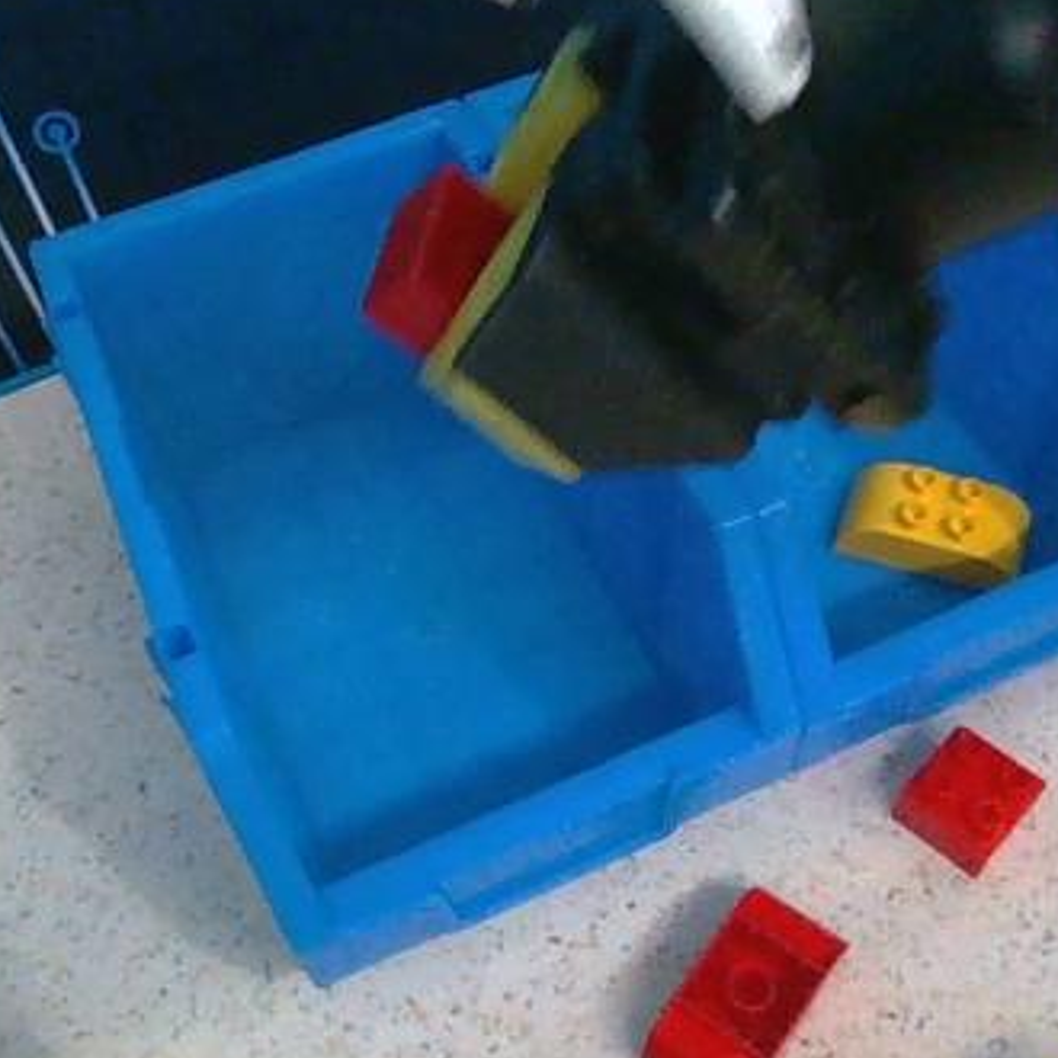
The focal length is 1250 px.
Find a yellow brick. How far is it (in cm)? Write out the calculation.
Position in the image: (947, 527)
Edge pixels: (851, 503), (1022, 544)
Size in the image = sqrt((1022 - 851)**2 + (544 - 503)**2) = 176 px
Actual size ~ 5.9 cm
Depth = focal length * actual size / size in the image = 1250 * 5.9 / 176 = 41.9 cm
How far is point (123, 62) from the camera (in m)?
0.472
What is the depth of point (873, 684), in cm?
35.6
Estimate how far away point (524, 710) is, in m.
0.421
